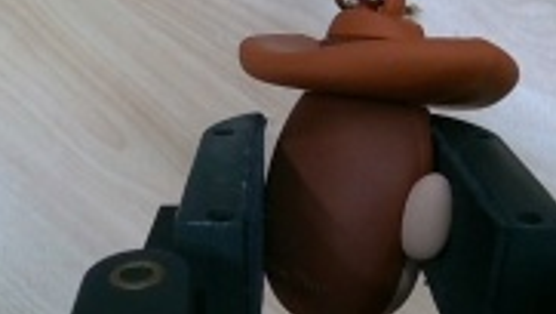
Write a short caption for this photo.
A brown toy figure in a wide-brimmed hat sits between the dark jaws of a gripper.
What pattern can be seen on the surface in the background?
The pale surface has a streaky wood-grain pattern.
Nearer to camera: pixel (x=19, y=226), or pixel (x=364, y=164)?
pixel (x=364, y=164)
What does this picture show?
A smooth brown figure with an orange-brown brimmed hat is between two dark gripper fingers, above a light wood-look surface.
